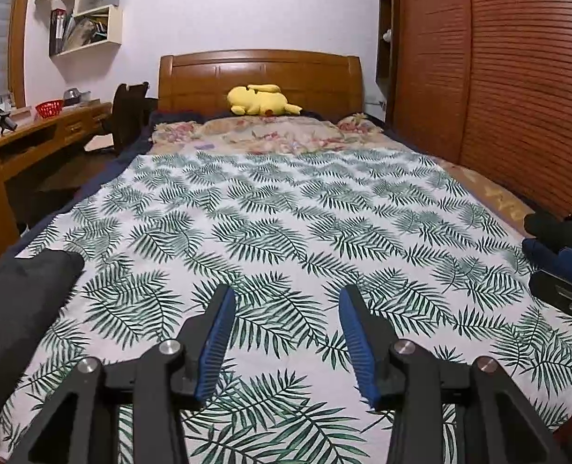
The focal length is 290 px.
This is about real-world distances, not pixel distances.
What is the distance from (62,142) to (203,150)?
34.52 inches

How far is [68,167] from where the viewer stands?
3.992ft

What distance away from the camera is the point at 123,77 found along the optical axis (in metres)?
1.634

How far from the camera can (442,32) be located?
1011mm

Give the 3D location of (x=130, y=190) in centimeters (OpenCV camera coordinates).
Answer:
(-46.1, -12.0, 76.3)

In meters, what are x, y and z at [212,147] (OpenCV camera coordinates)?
(-0.333, -0.382, 1.233)

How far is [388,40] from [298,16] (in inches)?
26.35

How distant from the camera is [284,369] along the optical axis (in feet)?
1.024

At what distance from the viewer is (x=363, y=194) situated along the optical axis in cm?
76.8

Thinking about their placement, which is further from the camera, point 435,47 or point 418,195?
point 435,47

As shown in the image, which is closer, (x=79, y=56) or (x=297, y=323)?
(x=297, y=323)

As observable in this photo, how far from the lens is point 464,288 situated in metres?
0.430

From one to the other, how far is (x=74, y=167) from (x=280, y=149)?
110.9 centimetres

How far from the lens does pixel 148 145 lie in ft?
4.105

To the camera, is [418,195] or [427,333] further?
[418,195]

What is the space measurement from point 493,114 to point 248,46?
1618 mm

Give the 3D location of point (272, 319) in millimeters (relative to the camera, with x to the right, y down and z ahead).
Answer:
(-19, 122, 389)

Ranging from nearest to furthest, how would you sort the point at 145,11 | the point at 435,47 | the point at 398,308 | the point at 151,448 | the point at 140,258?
the point at 151,448 < the point at 398,308 < the point at 140,258 < the point at 435,47 < the point at 145,11

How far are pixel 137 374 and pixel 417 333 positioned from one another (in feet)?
1.254

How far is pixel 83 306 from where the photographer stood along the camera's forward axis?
352 mm

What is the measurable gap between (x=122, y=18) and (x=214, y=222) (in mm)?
1968

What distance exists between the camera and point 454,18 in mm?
892

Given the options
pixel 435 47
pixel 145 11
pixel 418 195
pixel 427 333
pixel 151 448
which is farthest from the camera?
pixel 145 11
